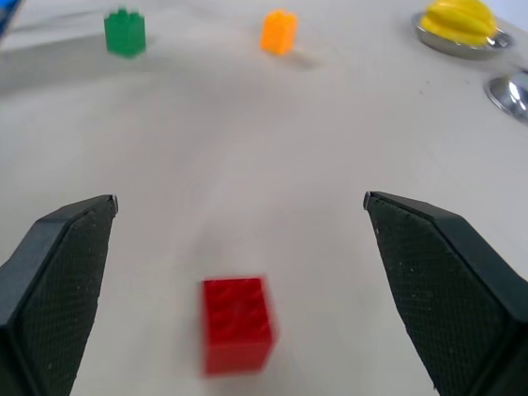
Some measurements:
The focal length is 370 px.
Question: Relative to the orange cube at <279, 29>, how far left/right, up/down and forward/back is the red cube at <240, 331>, using the camera's directions?
Answer: 2.3 inches left; 9.5 inches down; 10.9 inches back.

Question: Is the gripper opening of 3.6 inches wide enough to fit around the orange cube at <279, 29>?
Answer: Yes.

Question: Is the red cube at <240, 331> too wide for a parallel gripper with a 2.8 inches stroke?
Answer: No.

